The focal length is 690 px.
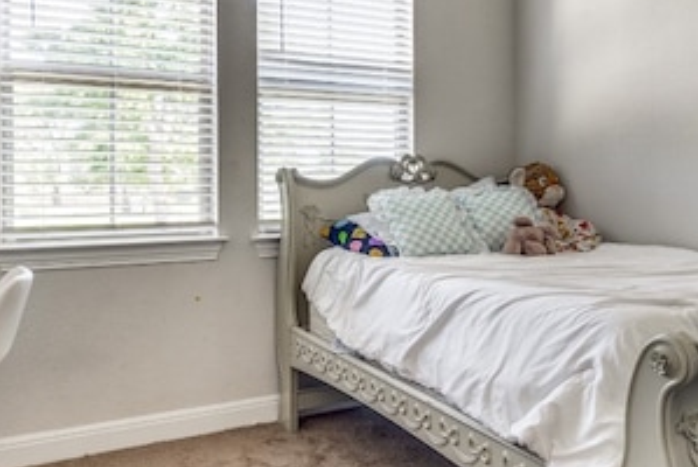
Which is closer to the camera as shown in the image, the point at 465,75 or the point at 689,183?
the point at 689,183

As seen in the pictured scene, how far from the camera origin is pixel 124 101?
2.83 metres

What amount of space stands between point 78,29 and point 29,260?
2.97ft

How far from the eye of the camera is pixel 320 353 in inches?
108

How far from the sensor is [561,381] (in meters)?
1.47

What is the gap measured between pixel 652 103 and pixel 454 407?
178 cm

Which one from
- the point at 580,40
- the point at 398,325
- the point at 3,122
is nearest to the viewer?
the point at 398,325

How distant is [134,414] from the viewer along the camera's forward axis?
292 centimetres

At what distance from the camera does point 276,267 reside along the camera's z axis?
10.3 feet

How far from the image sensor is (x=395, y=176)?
3.28 meters

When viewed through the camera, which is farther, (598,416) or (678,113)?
(678,113)

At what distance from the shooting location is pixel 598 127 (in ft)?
10.4

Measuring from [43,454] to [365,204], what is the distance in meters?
1.62

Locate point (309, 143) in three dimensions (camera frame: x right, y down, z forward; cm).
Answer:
(-17, -43, 321)

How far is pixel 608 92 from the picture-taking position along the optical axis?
3104 mm

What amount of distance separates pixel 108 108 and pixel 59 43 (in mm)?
297

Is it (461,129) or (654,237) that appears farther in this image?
(461,129)

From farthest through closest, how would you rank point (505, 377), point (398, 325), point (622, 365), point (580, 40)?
point (580, 40) → point (398, 325) → point (505, 377) → point (622, 365)

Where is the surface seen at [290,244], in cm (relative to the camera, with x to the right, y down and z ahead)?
(-24, 4, 298)

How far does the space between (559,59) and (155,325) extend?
2285 millimetres

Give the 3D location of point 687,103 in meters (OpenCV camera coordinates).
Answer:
(1.41, -0.54, 2.72)

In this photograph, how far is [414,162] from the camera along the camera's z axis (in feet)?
10.9

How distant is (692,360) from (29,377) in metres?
2.42
